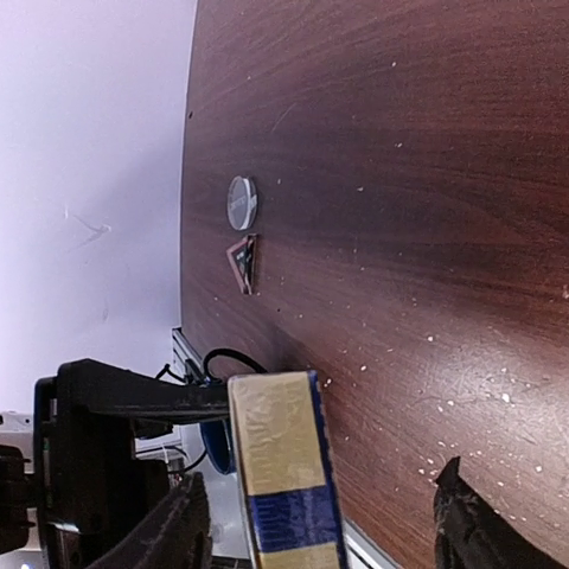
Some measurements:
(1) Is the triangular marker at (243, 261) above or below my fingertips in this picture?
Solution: above
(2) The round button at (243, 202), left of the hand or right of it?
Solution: left
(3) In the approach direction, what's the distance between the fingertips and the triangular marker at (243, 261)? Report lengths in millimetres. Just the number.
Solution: 356
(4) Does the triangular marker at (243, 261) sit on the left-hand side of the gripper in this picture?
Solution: yes
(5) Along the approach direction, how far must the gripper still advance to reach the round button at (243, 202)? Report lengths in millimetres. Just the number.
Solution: 369
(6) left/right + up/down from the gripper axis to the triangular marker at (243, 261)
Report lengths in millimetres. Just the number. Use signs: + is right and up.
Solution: -82, -71
